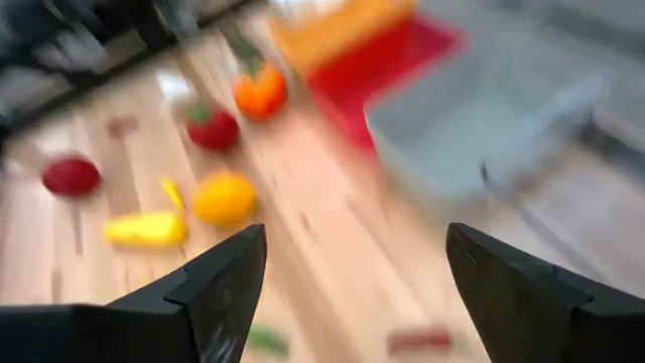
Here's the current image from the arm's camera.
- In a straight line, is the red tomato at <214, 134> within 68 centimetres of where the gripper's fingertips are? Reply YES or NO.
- YES
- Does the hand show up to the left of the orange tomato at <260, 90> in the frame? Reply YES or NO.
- NO
